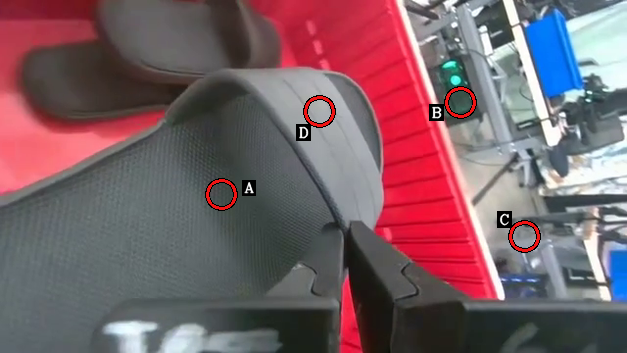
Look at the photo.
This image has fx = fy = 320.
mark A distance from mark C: 11.8 ft
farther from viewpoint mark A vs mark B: Mark B
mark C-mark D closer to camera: Mark D
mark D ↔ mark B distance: 8.7 ft
